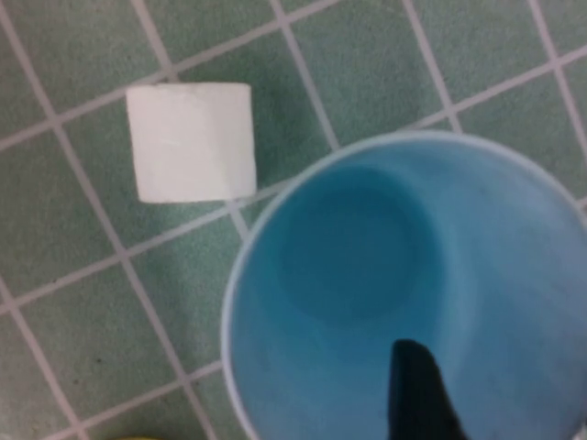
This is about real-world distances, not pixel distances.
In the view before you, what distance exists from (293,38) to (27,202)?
10.2 cm

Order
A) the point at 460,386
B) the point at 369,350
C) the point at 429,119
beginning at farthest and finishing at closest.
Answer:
the point at 429,119, the point at 369,350, the point at 460,386

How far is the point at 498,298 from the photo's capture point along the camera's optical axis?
0.499 ft

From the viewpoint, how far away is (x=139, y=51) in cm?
17.9

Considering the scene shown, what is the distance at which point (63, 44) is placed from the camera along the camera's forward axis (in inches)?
6.97

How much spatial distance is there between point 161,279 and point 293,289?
45 millimetres

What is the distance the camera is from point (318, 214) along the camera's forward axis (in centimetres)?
18.1

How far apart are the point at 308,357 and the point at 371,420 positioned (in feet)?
0.08

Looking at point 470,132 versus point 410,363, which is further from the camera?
point 470,132

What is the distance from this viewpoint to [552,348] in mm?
133

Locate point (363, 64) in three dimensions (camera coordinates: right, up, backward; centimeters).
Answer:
(2.6, 5.5, -18.8)

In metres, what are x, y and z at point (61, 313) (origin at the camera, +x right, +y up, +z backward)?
(-0.075, -0.029, -0.186)

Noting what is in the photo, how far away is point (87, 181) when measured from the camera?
0.18 meters

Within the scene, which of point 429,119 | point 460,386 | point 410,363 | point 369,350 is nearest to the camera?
point 410,363

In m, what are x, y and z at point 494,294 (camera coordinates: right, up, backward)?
(0.057, -0.019, -0.154)

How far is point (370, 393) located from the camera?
15.4 cm

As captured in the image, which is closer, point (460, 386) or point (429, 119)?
point (460, 386)

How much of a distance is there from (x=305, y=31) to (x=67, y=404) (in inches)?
5.90

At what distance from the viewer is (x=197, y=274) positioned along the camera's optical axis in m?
0.19

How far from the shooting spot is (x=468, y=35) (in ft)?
0.63

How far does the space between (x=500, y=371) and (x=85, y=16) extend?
16.1cm

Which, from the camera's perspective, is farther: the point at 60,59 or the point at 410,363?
the point at 60,59

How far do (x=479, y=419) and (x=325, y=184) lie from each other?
0.267 ft
